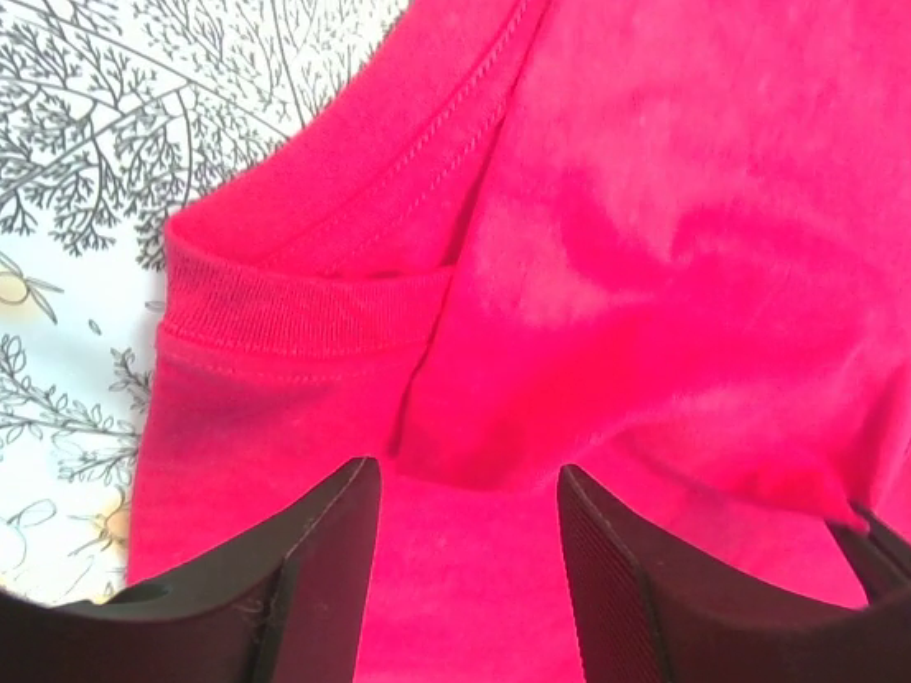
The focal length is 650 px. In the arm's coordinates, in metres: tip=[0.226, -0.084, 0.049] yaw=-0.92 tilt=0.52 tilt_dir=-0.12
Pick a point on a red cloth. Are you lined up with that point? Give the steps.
Red cloth: at (676, 246)
Where the gripper would land: (421, 414)
Gap right in the image ≈ 0.072 m
Gap up in the image ≈ 0.040 m
Image right, in the arm's axes = (cos(yaw), sin(yaw)) = (cos(-0.92), sin(-0.92)) = (0.606, -0.796)
Image up, in the arm's axes = (-sin(yaw), cos(yaw)) = (0.796, 0.606)
Move = gap right × image right + gap up × image up = 0.072 × (0.606, -0.796) + 0.040 × (0.796, 0.606) = (0.075, -0.033) m
New position = tip + move = (0.226, -0.084) + (0.075, -0.033) = (0.301, -0.117) m
Length of the move = √(0.075² + (-0.033)²) = 0.082 m
Lined up (within 0.02 m)? 0.082 ≥ 0.02, so no
